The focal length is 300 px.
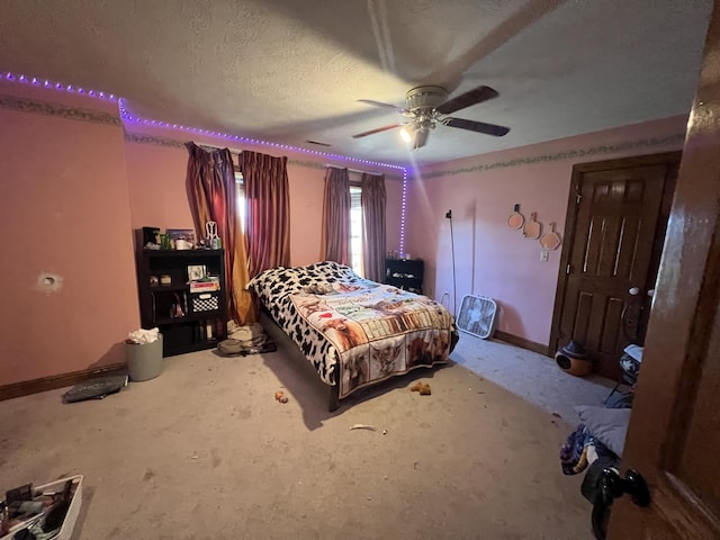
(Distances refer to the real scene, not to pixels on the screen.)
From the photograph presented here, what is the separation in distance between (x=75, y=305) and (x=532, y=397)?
13.4ft

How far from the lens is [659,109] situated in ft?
7.82

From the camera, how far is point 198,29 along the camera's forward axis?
5.21 feet

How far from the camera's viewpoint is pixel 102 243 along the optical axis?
8.59ft

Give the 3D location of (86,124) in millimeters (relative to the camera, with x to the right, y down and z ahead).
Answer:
(-2282, -1214, 2467)

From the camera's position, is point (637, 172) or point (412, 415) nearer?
point (412, 415)

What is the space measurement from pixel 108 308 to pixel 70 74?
186 centimetres

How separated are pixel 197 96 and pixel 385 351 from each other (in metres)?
2.62

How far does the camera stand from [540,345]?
356 centimetres

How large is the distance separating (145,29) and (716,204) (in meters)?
2.38

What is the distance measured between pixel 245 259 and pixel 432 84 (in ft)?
9.32

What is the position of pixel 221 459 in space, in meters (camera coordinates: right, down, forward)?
(-0.87, 1.18, 1.84)

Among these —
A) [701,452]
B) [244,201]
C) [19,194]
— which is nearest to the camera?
[701,452]

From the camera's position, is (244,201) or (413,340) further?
(244,201)

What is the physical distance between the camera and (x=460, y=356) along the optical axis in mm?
3439

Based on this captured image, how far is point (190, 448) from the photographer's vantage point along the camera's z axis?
1923 mm

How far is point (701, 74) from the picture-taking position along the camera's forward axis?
21.1 inches

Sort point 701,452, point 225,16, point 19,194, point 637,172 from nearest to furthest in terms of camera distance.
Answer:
point 701,452, point 225,16, point 19,194, point 637,172

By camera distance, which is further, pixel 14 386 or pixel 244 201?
pixel 244 201

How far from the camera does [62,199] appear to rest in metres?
2.43

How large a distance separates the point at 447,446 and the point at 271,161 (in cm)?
362

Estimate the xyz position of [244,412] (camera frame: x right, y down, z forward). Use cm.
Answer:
(-90, 111, 231)

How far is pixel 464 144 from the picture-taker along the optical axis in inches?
141
